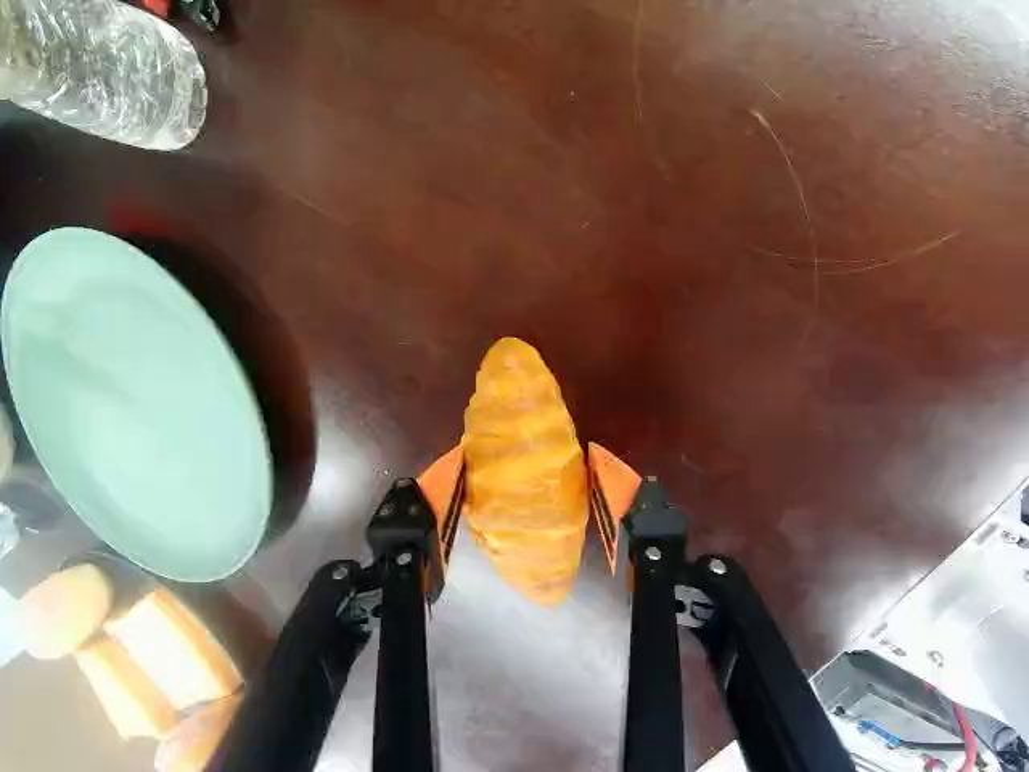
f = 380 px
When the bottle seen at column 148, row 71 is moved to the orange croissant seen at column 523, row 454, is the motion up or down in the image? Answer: down
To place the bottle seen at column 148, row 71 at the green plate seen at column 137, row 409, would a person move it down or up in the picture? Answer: down
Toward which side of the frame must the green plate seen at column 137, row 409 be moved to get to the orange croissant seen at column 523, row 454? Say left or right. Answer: right
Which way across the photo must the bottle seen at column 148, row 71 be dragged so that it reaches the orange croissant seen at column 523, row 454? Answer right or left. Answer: right
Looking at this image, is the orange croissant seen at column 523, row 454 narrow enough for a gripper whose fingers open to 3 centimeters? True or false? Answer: false
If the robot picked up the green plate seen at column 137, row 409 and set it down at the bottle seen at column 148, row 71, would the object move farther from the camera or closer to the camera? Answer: closer
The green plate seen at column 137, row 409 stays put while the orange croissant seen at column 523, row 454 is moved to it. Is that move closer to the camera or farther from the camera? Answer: farther
